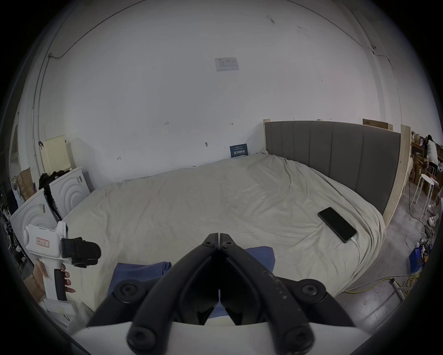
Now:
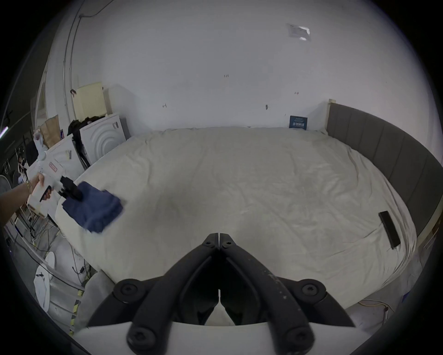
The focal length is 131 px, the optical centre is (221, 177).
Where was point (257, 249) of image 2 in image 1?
hidden
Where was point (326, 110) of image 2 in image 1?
[263, 131]
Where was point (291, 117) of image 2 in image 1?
[231, 147]
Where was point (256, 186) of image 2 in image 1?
[184, 223]
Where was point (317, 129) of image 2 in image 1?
[258, 151]
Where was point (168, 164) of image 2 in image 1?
[121, 214]
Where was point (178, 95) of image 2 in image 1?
[129, 147]
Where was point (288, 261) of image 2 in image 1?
hidden
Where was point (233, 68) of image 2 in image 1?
[172, 115]
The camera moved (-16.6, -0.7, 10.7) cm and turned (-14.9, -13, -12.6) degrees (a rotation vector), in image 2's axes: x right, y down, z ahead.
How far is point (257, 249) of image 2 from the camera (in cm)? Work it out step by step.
In image 1: hidden, so can't triangulate
Estimated depth ~ 24.9 cm
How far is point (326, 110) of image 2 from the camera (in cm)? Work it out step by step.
In image 1: (263, 131)
Lens distortion: too large to triangulate
Estimated depth ~ 84.0 cm
